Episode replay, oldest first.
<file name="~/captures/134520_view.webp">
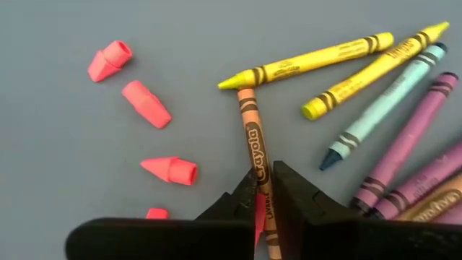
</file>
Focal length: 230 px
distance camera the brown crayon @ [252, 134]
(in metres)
0.109

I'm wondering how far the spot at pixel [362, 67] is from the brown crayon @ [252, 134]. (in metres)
0.069

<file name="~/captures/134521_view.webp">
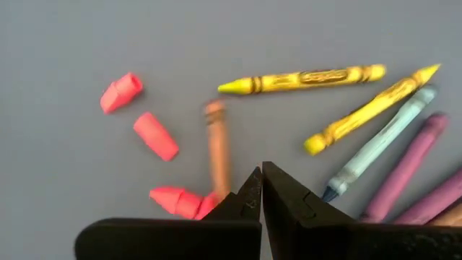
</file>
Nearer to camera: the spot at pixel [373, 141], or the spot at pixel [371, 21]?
spot at pixel [373, 141]

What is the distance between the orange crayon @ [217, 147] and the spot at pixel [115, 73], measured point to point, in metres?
0.076

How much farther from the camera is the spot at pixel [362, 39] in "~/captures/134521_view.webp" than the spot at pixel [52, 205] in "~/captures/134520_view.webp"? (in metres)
0.029

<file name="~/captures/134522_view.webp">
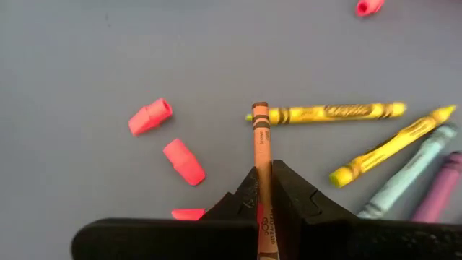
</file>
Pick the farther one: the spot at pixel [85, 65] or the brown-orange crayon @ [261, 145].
spot at pixel [85, 65]

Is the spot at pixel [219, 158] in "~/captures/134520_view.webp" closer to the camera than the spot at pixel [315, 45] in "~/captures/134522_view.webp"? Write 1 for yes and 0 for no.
1

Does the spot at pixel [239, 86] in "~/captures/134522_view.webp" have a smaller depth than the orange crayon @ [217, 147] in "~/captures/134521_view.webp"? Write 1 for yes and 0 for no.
0

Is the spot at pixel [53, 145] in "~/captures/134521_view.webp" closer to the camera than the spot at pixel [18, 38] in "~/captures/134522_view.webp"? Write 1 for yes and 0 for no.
1

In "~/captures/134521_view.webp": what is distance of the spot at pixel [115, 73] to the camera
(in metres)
0.136

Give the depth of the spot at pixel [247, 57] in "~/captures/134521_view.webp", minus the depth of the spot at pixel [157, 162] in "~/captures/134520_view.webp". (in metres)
0.032

